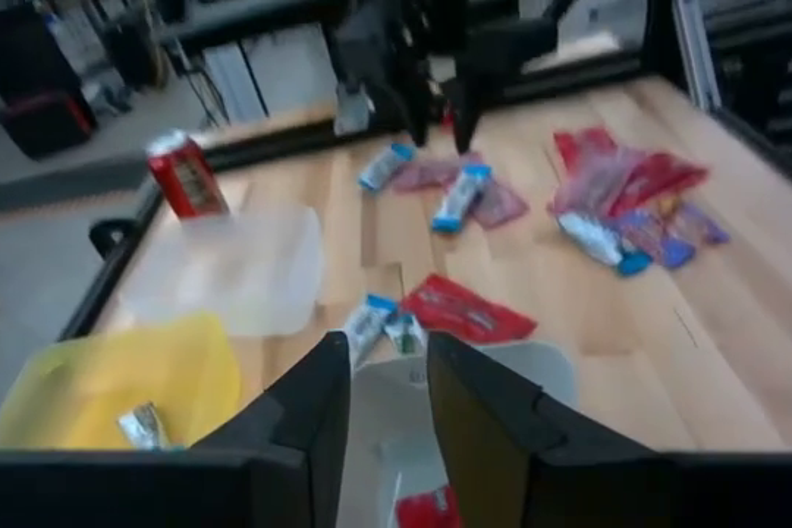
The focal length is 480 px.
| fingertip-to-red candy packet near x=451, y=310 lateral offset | right 0.081 meters |
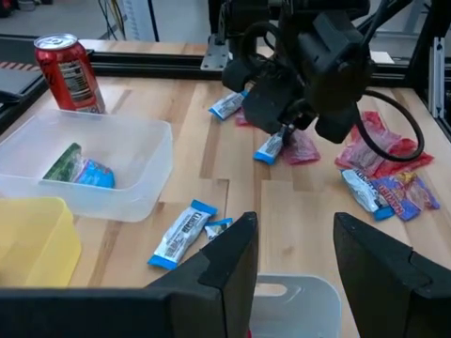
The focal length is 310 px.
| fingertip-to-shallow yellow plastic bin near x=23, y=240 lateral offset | left 0.281 meters |
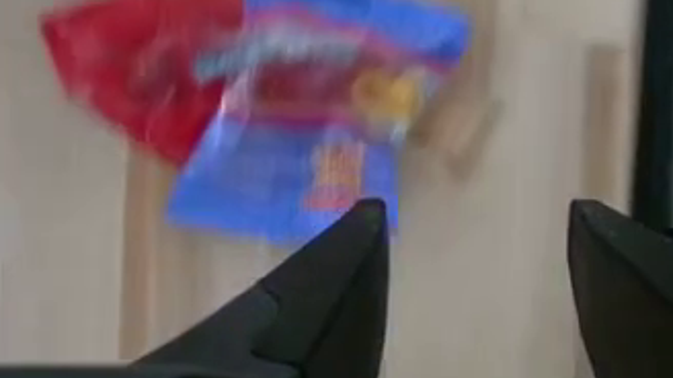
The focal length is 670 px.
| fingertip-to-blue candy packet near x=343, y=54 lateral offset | left 0.035 meters |
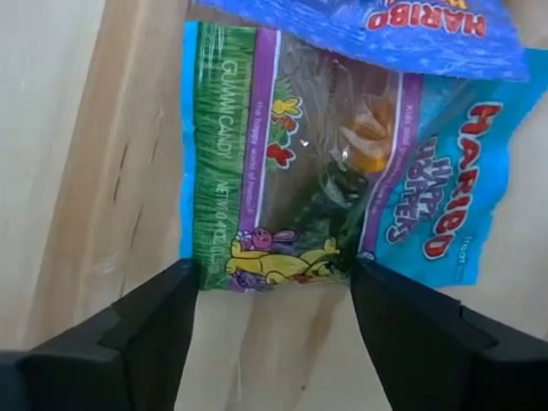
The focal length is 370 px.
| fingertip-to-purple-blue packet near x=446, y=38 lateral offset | right 0.036 meters |
